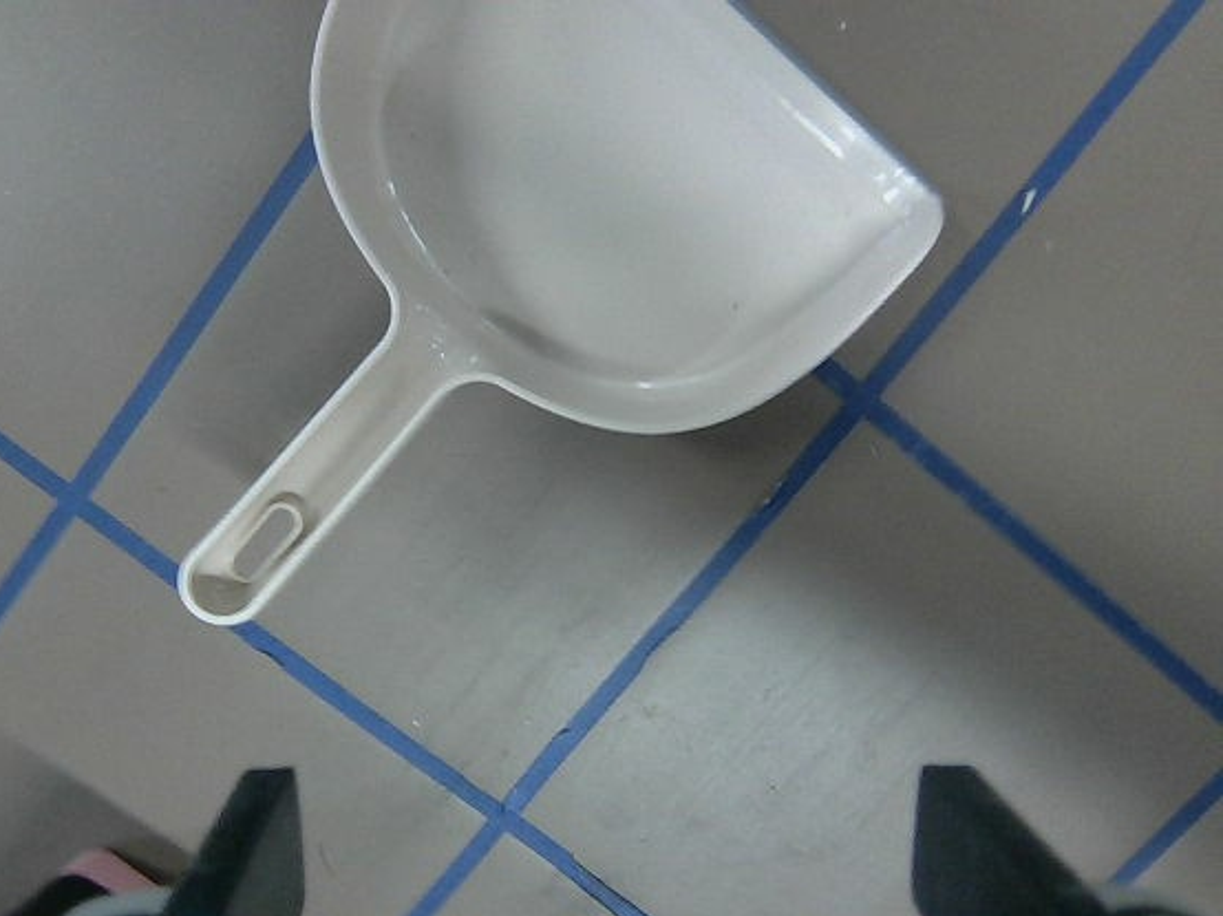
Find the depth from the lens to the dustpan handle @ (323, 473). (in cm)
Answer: Approx. 36.9 cm.
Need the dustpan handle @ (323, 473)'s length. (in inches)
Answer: Approx. 5.3 in.
